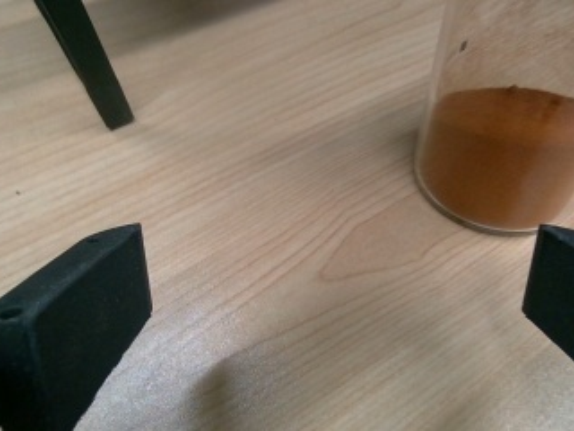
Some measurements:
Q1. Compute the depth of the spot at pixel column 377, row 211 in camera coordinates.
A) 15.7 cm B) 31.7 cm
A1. A

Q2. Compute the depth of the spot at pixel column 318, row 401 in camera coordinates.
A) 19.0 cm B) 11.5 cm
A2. B

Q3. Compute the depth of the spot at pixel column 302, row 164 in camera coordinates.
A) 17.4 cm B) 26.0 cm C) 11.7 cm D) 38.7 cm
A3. A

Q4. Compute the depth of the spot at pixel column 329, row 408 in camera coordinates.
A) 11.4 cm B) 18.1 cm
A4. A

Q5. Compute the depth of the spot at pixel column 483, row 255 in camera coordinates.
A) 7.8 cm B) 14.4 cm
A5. B

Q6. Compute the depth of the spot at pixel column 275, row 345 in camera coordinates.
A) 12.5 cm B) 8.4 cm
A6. A

